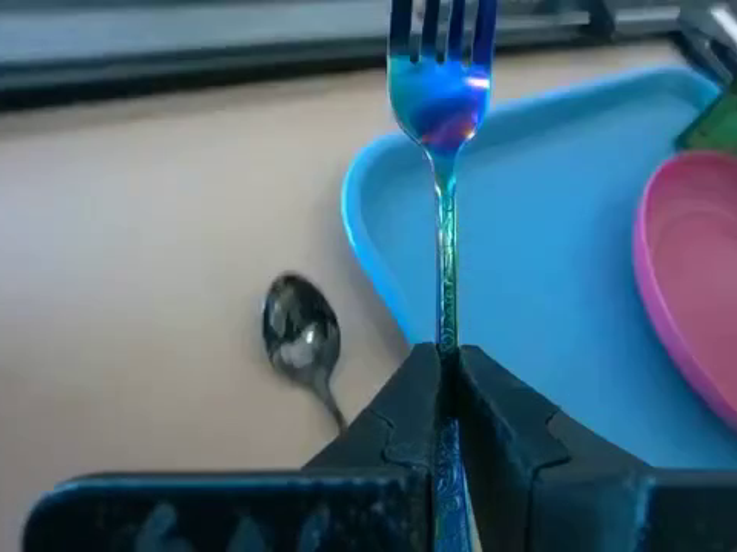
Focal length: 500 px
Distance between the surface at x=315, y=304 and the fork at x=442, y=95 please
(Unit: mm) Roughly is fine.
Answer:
179 millimetres
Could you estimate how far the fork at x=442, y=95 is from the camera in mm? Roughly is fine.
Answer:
114 millimetres
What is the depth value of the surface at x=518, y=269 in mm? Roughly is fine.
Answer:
348 millimetres
